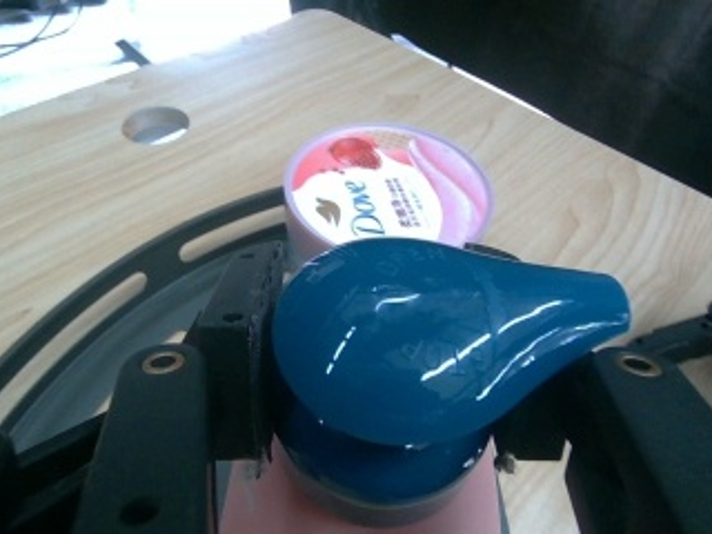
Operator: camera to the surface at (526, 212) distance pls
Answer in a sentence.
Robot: From the viewpoint of this photo, the surface at (526, 212) is 13.0 inches away.
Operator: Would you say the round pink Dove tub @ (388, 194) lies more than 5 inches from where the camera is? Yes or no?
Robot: Yes.
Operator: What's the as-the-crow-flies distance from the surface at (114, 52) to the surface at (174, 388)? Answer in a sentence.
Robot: The segment joining the surface at (114, 52) and the surface at (174, 388) has a length of 74.5 inches.
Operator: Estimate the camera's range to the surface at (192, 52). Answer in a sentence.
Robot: The distance from the camera to the surface at (192, 52) is 17.0 inches.
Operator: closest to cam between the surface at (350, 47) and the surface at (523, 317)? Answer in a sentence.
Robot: Comparing the surface at (350, 47) with the surface at (523, 317), the nearer to the camera is the surface at (523, 317).
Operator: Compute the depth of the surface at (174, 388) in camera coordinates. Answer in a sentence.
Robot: The estimated depth of the surface at (174, 388) from the camera is 2.6 inches.
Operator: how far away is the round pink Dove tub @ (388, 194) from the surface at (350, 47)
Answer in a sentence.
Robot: The distance separating the surface at (350, 47) and the round pink Dove tub @ (388, 194) is roughly 11.8 inches.
